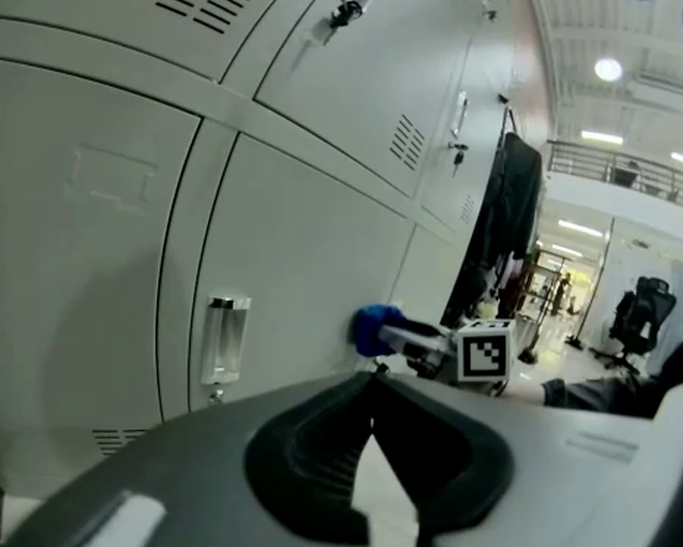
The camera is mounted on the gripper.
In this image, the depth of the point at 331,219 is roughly 25.0 centimetres.
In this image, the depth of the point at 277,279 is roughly 23.3 centimetres.
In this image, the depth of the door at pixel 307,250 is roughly 24.3 centimetres.
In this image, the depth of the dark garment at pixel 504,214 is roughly 93.1 centimetres.
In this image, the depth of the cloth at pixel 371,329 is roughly 32.2 centimetres.
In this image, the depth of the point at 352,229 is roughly 27.3 centimetres.
